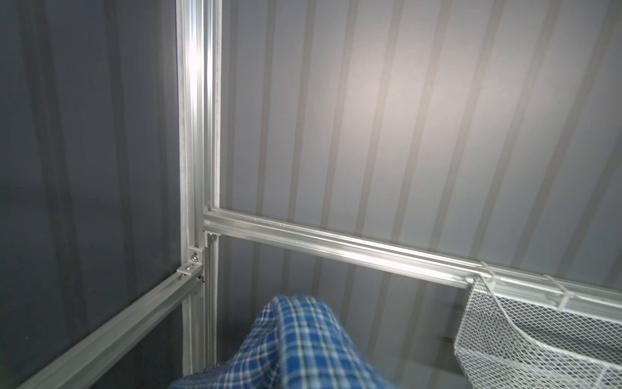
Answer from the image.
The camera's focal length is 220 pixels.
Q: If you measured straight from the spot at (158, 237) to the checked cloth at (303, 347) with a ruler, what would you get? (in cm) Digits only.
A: 33.3
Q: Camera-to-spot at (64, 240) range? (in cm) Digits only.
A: 20.7
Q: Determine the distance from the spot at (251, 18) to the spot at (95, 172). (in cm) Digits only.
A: 26.5
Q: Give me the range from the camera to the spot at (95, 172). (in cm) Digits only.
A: 22.2
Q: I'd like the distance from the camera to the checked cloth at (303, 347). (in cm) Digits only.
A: 6.3
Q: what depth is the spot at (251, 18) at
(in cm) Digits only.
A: 30.8
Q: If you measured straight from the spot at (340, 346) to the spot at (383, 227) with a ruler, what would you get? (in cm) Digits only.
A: 29.3
